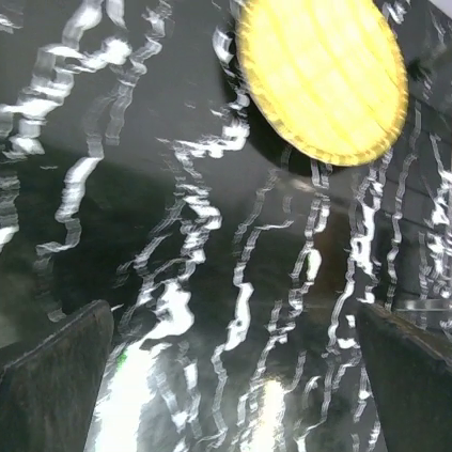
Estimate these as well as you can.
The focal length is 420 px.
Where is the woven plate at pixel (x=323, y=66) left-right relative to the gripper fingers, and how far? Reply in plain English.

Around 72 mm right.

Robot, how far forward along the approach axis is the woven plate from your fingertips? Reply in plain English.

291 mm or so.

